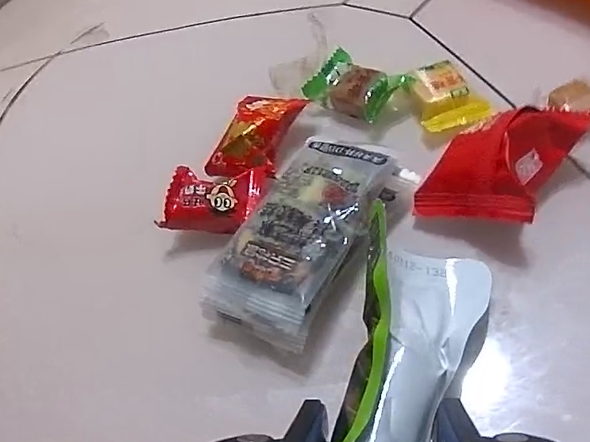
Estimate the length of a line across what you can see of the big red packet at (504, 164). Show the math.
Real span ≈ 3.7 cm
Edges: (459, 134), (541, 188)
Span in the image = √((541 − 459)² + (188 − 134)²) = 98 px
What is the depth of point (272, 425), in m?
0.187
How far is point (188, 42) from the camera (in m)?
0.320
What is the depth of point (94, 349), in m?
0.210
